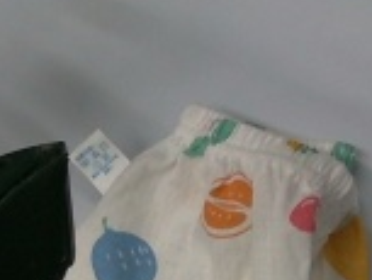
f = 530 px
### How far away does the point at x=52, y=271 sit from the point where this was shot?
Approx. 8.3 cm.

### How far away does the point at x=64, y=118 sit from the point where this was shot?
Approx. 34.4 cm.

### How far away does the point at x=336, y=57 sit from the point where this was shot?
Approx. 27.9 cm.

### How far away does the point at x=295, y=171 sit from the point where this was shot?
Approx. 20.0 cm.

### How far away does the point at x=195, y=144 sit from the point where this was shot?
Approx. 23.9 cm.

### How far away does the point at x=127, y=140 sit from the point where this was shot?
Approx. 31.1 cm.

